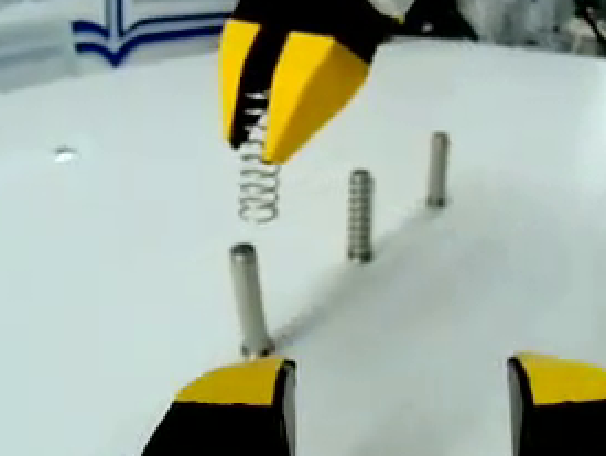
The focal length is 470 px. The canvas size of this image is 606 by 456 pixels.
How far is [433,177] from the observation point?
1.129 ft

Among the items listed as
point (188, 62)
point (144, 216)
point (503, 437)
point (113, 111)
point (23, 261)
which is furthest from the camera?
point (188, 62)

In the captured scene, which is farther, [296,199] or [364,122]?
[364,122]

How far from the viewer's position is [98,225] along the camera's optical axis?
33.9 cm

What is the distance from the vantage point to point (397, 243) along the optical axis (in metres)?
0.313

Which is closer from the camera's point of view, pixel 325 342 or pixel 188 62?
pixel 325 342

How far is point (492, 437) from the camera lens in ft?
0.547

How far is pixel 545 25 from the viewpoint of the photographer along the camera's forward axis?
2408mm

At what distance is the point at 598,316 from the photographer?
221mm

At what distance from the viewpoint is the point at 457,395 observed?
19.1cm

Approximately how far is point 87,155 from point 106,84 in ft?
1.513

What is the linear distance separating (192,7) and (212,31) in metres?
0.193

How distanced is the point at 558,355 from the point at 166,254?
24.1cm

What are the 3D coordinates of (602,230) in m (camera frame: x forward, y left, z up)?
(0.304, -0.225, -0.010)

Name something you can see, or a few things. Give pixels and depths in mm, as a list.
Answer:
- bare grey metal pin (252,296): 201 mm

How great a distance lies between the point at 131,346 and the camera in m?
0.225

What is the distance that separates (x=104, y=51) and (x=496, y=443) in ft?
7.714

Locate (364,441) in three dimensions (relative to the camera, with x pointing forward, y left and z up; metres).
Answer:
(0.174, -0.021, -0.087)
